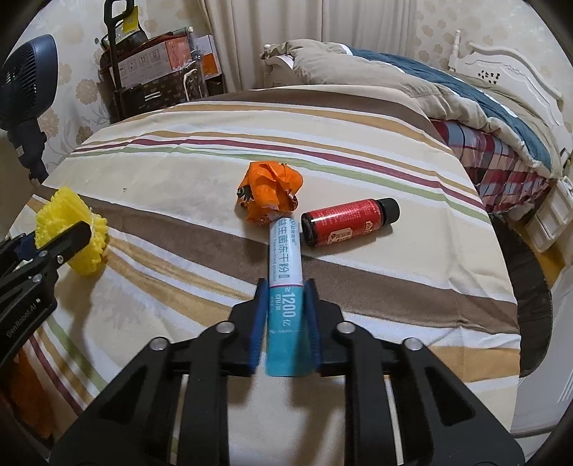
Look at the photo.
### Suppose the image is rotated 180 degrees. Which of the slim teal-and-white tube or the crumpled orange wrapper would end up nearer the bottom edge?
the crumpled orange wrapper

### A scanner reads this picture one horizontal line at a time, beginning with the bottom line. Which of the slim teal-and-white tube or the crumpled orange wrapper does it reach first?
the slim teal-and-white tube

